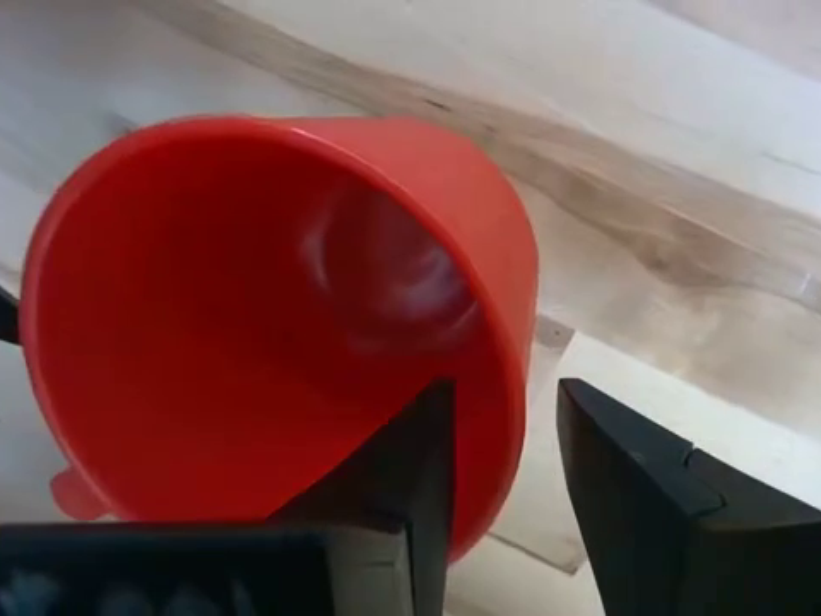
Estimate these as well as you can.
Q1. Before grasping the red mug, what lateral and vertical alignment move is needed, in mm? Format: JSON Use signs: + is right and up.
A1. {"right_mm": -64, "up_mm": 12}

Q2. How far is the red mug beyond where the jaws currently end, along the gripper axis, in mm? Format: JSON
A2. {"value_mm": 56}

